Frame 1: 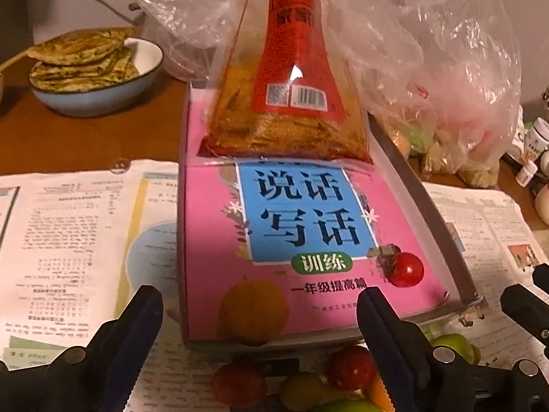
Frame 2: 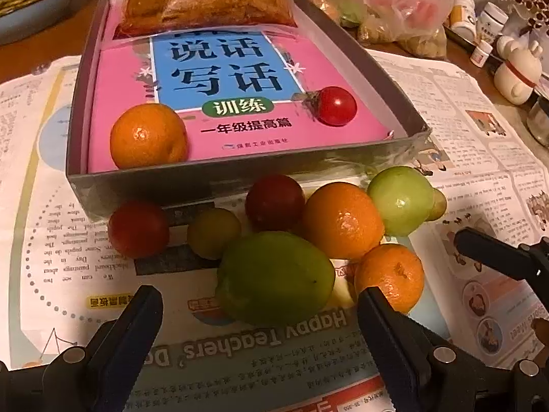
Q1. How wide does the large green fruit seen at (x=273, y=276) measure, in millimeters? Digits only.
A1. 52

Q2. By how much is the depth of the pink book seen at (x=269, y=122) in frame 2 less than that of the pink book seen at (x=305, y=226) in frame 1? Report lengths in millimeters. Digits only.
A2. 52

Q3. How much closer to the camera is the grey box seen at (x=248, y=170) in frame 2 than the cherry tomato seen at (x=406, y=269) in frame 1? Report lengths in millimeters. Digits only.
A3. 60

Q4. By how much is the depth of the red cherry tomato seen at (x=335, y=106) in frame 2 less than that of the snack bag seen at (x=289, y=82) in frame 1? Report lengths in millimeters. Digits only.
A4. 76

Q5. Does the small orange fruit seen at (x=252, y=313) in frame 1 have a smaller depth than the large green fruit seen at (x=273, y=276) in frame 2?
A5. no

